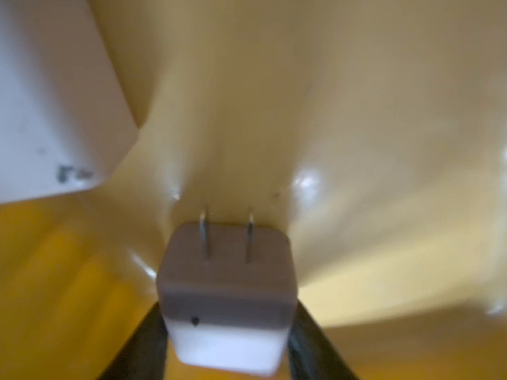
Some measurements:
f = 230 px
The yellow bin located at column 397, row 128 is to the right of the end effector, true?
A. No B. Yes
B.
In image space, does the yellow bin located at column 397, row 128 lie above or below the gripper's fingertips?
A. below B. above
B.
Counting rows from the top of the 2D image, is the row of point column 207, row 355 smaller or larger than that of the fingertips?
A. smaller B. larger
B.
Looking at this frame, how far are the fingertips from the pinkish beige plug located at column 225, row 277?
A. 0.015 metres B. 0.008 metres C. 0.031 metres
C.
